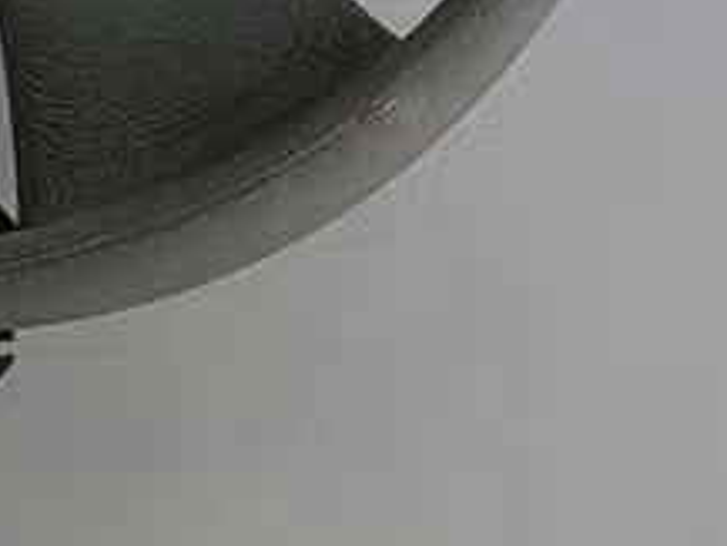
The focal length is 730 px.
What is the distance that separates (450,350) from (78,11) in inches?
7.15

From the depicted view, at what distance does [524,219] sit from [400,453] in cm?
9.9

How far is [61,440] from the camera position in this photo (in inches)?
10.34

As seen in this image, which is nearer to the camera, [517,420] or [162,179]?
[162,179]

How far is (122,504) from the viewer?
10.36 inches

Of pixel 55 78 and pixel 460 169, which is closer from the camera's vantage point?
pixel 55 78

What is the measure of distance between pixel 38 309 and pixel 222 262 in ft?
0.102

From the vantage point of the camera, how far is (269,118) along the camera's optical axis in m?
0.133

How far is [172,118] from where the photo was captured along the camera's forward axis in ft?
0.436

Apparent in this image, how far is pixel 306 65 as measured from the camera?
136 millimetres

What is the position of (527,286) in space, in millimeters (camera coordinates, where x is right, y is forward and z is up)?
(61, 277, -5)

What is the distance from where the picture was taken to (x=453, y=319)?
27.5 cm

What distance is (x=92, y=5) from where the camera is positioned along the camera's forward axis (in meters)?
0.136

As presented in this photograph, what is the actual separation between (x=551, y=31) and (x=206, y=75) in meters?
0.186

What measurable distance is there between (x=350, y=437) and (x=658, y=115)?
0.168m

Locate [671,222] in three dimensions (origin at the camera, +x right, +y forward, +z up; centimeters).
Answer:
(11.5, 28.2, 1.9)

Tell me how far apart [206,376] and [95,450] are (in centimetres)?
5.0

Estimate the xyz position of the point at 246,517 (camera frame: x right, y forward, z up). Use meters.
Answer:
(-0.044, 0.266, -0.092)

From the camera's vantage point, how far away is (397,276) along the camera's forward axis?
0.274 meters

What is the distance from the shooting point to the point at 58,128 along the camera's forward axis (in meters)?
0.134

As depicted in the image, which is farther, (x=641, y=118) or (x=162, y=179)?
(x=641, y=118)
